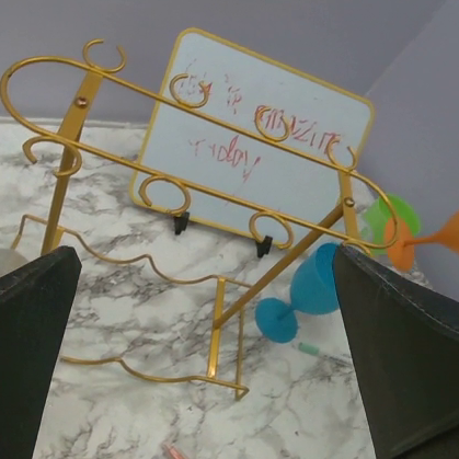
1. Tell me if the tool tip is pointed at the gold rack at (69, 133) with no more than 50 mm of miss. Format: JSON
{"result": false}
